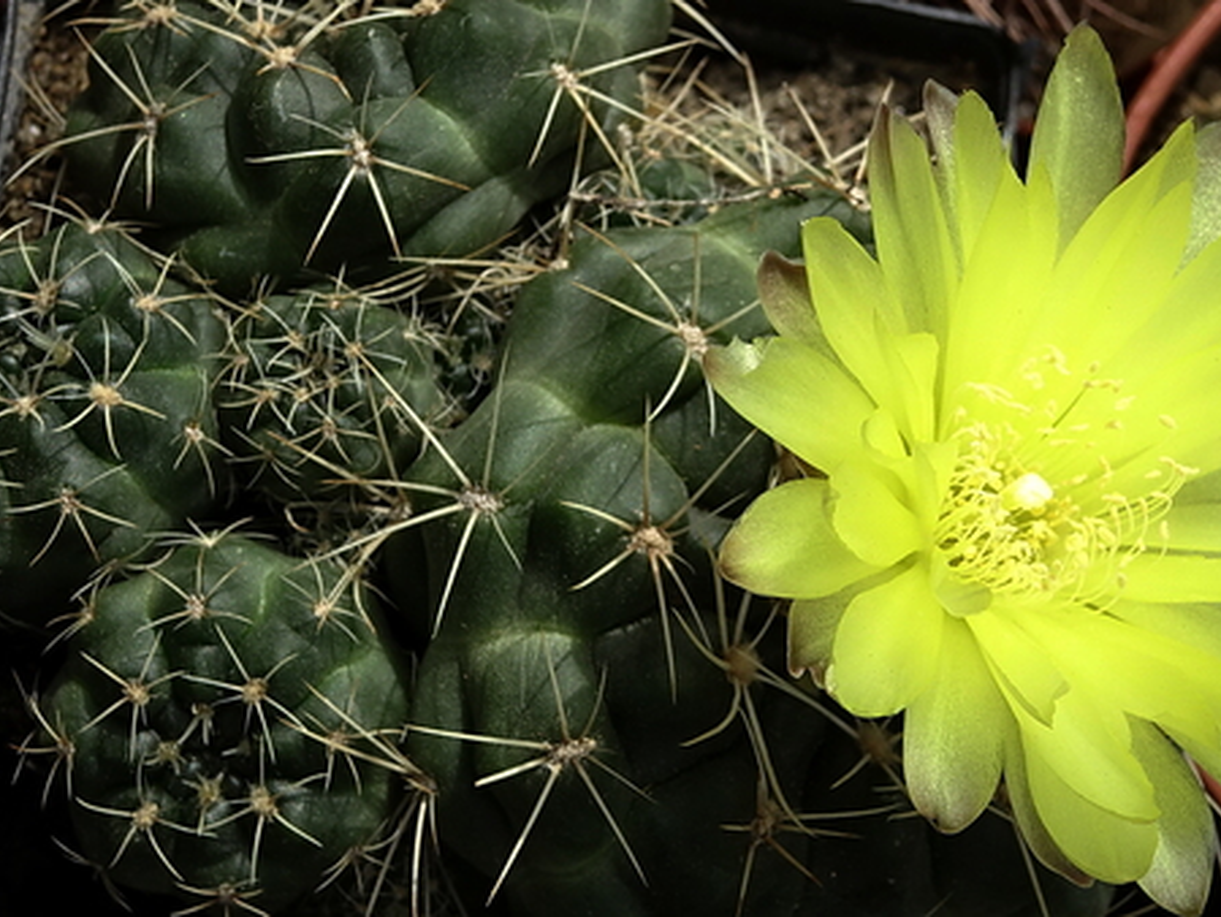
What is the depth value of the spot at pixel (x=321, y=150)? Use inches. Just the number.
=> 6.2
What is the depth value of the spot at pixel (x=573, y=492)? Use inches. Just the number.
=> 5.5
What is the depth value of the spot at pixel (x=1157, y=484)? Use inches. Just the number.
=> 5.5
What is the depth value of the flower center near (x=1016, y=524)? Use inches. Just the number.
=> 5.5
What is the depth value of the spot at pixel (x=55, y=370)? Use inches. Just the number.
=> 6.1
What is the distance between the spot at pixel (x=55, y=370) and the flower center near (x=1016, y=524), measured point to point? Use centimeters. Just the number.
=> 6.8
